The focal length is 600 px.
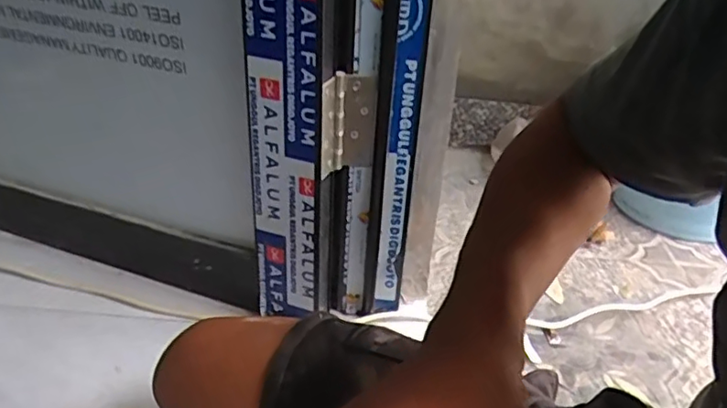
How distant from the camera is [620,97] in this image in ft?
1.182

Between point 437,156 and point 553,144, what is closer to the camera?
point 553,144

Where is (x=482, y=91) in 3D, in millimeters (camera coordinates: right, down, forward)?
(269, -254, 1342)

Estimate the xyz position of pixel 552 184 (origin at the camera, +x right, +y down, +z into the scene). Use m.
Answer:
(0.122, -0.013, 0.384)

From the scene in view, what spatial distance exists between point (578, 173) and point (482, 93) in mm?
987

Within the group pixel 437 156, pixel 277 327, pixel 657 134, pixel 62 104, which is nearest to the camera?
pixel 657 134

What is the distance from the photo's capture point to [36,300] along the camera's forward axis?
747 mm

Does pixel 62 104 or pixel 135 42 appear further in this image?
pixel 62 104

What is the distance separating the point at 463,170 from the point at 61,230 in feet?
2.890

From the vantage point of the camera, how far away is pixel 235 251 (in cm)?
69.6

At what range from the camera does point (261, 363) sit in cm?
45.2

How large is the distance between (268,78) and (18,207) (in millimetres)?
479

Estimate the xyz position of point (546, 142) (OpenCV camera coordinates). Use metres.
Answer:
(0.126, -0.043, 0.413)

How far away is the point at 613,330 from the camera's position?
95.8 centimetres

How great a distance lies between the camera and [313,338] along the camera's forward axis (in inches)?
18.53

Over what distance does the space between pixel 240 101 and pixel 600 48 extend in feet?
2.775

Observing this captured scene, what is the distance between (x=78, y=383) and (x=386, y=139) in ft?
1.370

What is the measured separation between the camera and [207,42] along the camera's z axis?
2.464 ft

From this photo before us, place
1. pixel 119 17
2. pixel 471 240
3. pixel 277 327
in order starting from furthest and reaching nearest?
pixel 119 17, pixel 277 327, pixel 471 240

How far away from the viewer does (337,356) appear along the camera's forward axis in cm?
45.0

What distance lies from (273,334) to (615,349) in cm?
65.4

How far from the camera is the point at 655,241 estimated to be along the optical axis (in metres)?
1.169

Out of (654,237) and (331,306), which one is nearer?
(331,306)
